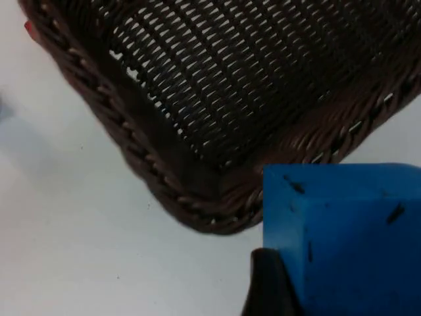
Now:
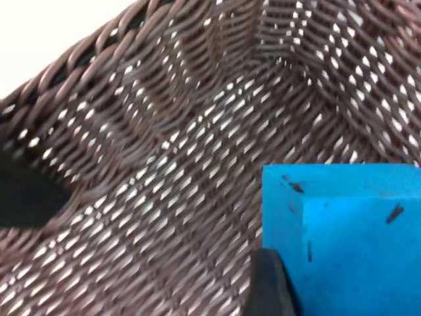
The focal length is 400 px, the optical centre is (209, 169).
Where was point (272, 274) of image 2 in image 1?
on the gripper
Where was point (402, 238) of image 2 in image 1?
moved
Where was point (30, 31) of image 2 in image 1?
out of view
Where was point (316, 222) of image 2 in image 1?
moved
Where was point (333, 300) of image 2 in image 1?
moved
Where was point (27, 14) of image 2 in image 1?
out of view
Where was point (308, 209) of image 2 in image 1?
moved
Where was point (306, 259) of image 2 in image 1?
moved
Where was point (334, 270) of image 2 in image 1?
moved
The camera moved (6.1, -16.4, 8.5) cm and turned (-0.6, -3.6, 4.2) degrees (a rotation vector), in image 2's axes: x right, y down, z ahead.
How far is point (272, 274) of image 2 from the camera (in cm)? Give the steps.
Same point in image 1: it moves with the camera, so can't triangulate
Estimated depth ≈ 9.7 cm
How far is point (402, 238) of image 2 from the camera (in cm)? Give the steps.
Same point in image 1: it moved, so can't triangulate
Estimated depth ≈ 8.5 cm
